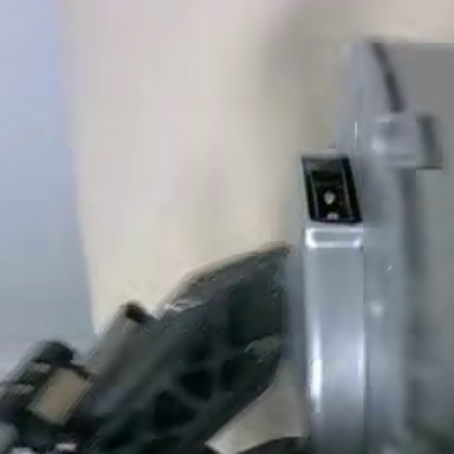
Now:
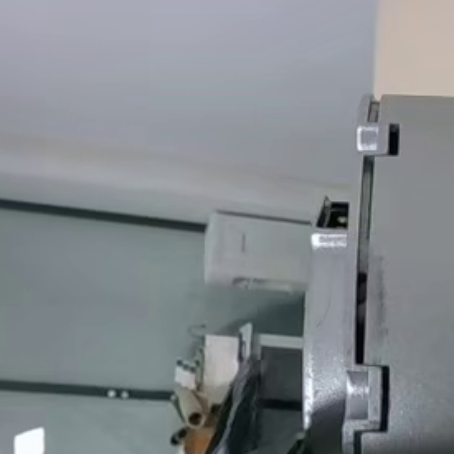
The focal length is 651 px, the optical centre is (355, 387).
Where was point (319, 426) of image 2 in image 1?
on the gripper
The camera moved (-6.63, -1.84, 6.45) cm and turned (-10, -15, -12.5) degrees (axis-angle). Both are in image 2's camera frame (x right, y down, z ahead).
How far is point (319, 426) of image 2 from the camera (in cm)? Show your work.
Match in image 1: it moves with the camera, so can't triangulate
Depth by eye ~ 9.3 cm
